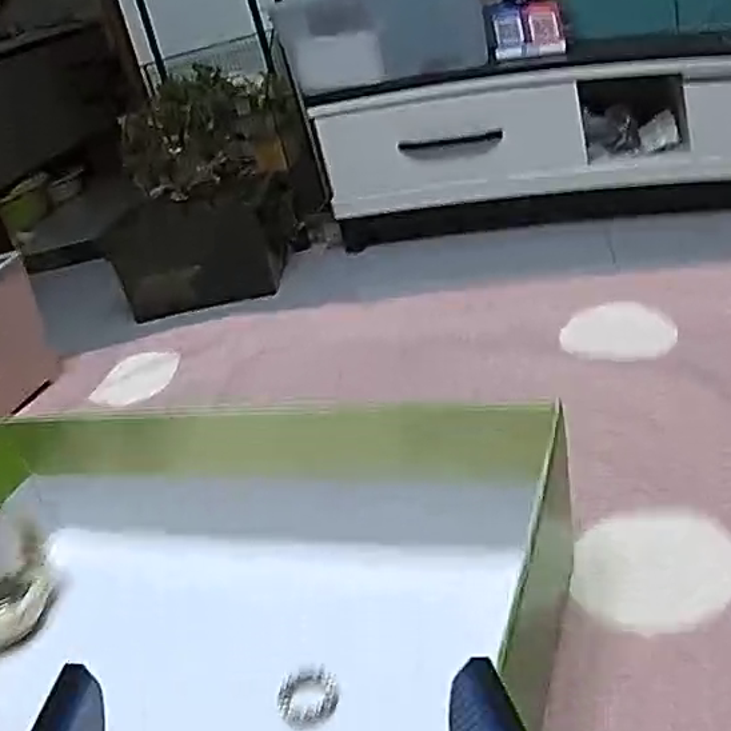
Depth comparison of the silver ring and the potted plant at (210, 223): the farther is the potted plant.
